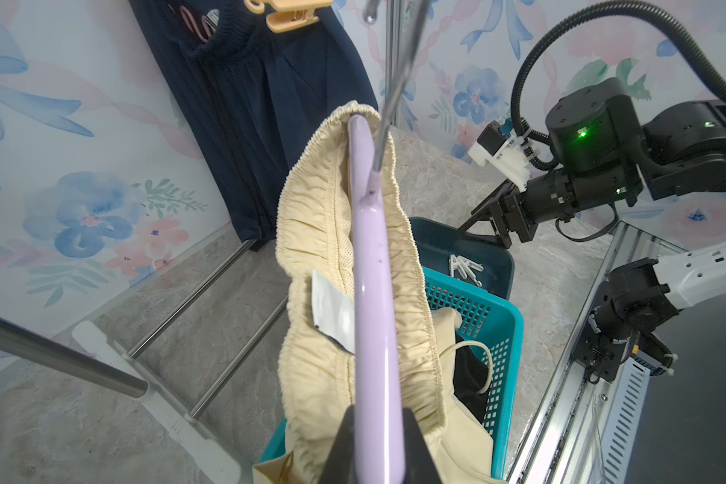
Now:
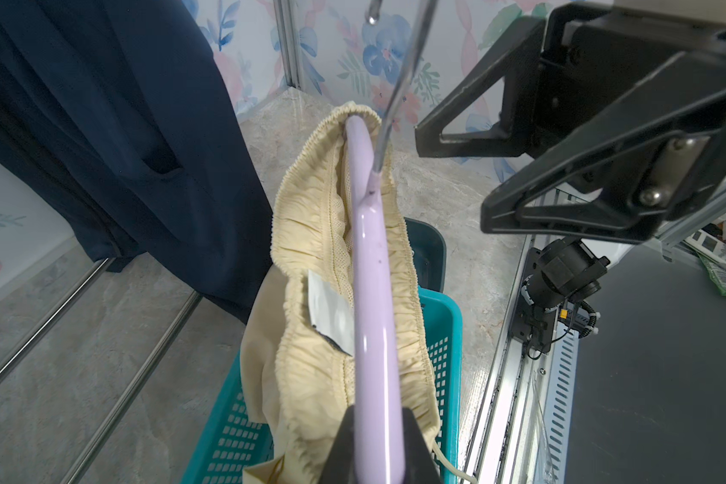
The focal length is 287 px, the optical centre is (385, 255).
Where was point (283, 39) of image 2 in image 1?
[389, 87]
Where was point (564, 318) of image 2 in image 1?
[635, 353]
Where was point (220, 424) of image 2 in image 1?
hidden
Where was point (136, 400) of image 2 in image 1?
[259, 343]
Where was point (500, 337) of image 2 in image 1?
[561, 358]
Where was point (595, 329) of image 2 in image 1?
[670, 370]
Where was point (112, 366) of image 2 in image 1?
[246, 315]
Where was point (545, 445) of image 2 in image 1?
[600, 468]
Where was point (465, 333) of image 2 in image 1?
[526, 346]
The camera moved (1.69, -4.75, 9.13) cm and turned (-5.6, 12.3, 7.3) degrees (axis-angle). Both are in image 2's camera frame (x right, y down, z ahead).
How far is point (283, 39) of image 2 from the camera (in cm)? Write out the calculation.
In image 1: (389, 87)
Lens distortion: small, but non-square pixels can throw off triangulation
Depth: about 72.8 cm
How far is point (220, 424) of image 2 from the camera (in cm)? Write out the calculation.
In image 1: hidden, so can't triangulate
Depth: about 29.5 cm
